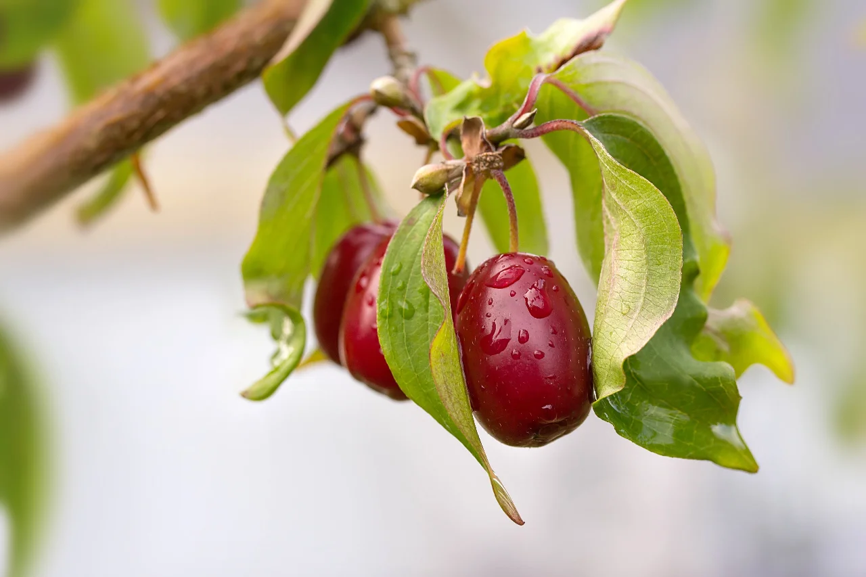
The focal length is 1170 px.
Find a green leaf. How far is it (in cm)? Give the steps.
Location: (666, 361)
Edges: (634, 122), (692, 457)
Apparent size = √((692 - 634)² + (457 - 122)²) = 340 px
True size ≈ 3.4 cm
Distance from the camera = focal length × true size / apparent size = 1170 × 3.4 / 340 = 11.7 cm
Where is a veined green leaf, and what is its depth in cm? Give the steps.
Location: (429, 332)
Edges: (400, 225), (514, 521)
Apparent size = √((514 - 400)² + (521 - 225)²) = 317 px
True size ≈ 3.1 cm
Distance from the camera = focal length × true size / apparent size = 1170 × 3.1 / 317 = 11.4 cm
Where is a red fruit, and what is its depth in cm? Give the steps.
Location: (525, 350)
Edges: (507, 255), (540, 445)
Apparent size = √((540 - 507)² + (445 - 255)²) = 193 px
True size ≈ 1.9 cm
Distance from the camera = focal length × true size / apparent size = 1170 × 1.9 / 193 = 11.5 cm
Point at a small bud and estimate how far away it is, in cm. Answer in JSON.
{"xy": [436, 176], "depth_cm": 11.9}
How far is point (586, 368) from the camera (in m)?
0.112
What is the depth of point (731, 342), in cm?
12.6
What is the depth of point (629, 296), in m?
0.106
